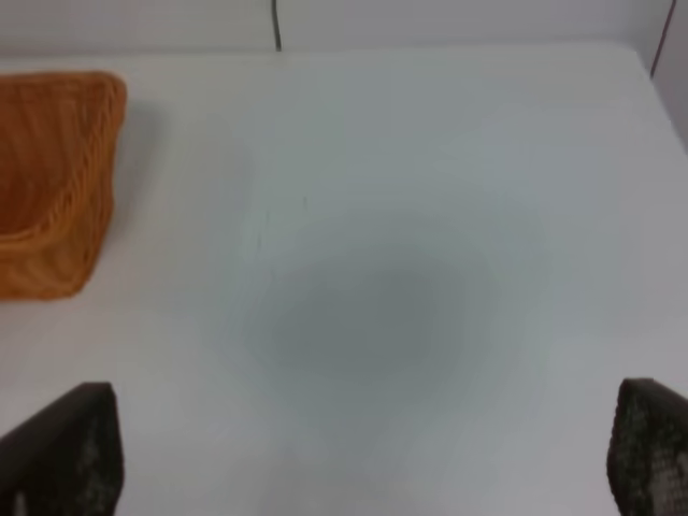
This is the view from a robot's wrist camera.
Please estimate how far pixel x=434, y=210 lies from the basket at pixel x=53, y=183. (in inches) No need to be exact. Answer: 13 inches
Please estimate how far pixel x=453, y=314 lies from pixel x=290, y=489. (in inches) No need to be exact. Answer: 6 inches
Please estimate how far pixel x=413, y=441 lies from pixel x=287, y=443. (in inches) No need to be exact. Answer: 3 inches
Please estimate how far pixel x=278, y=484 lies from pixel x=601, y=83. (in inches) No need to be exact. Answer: 19 inches
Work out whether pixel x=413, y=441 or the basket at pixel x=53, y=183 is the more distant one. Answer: the basket at pixel x=53, y=183
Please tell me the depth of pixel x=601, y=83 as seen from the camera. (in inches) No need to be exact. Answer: 25 inches
